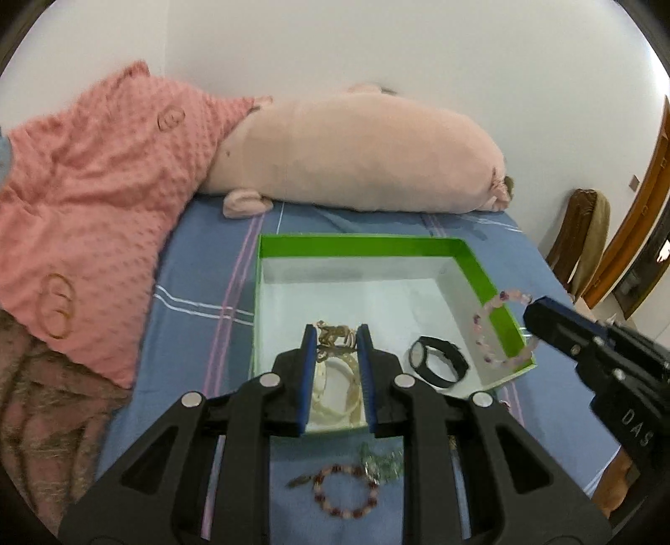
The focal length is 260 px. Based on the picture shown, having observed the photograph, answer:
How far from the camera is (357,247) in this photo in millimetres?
307

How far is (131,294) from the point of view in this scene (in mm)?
213

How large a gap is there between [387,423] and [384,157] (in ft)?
1.32

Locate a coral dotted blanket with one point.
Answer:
(105,189)

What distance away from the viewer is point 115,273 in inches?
7.83

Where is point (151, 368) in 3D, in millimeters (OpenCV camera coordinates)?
(-194, 108, 206)

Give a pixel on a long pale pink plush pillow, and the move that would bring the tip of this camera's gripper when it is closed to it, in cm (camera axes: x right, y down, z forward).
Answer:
[360,151], offset (4.2, -22.1, 25.7)

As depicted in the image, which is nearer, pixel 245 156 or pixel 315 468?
pixel 315 468

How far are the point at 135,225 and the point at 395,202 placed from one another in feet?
1.36

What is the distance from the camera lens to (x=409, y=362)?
0.26 m

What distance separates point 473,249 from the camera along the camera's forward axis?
448 mm

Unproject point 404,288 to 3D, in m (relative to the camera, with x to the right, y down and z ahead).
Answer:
(0.095, 0.030, 0.346)

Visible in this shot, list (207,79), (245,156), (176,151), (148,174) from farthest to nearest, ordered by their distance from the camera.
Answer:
(207,79) → (245,156) → (176,151) → (148,174)

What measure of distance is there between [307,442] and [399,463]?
0.09m

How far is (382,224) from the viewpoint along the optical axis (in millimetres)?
447

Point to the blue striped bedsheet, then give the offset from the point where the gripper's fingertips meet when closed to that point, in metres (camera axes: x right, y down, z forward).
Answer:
(201,268), offset (-0.182, -0.032, 0.188)

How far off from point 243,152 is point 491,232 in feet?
1.78

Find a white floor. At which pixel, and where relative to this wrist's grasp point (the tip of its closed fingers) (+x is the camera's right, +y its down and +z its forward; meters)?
[370, 306], offset (0.044, 0.014, 0.187)

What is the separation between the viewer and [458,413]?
64 mm

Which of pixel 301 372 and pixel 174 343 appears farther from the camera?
pixel 174 343

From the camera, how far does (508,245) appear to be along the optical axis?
0.49 m
